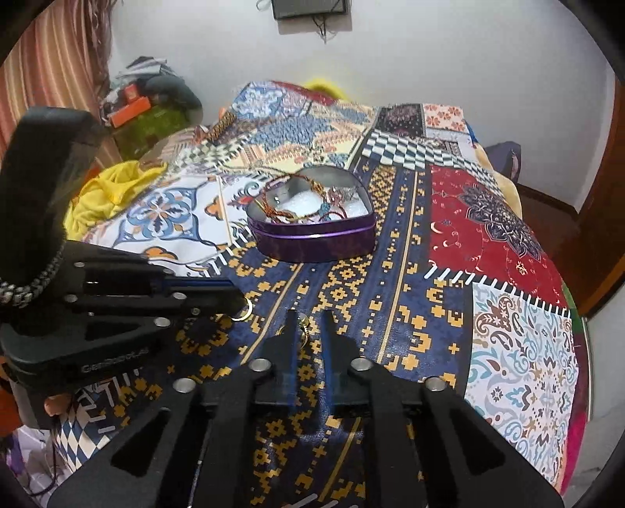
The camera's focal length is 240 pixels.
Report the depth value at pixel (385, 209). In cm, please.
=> 20.8 cm
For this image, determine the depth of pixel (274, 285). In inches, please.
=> 6.6 in
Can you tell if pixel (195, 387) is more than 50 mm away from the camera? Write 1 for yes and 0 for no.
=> 1
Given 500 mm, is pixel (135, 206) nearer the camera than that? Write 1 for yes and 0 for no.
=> 1
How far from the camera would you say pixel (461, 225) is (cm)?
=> 17.8 cm
